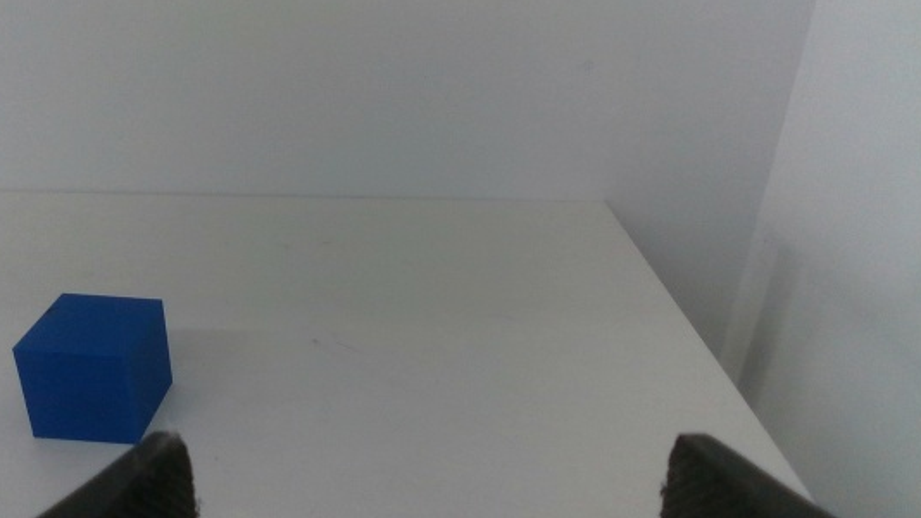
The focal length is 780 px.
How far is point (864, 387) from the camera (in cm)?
54.3
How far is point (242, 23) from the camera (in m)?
0.583
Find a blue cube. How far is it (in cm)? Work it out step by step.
Pixel: (90, 353)
Opposite edges: (17, 363), (170, 373)
Size in pixels = √((170 − 17)² + (373 − 363)²) = 153 px
Real size ≈ 7.4 cm
Depth = focal length × real size / size in pixels = 780 × 7.4 / 153 = 37.7 cm
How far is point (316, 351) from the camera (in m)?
0.443
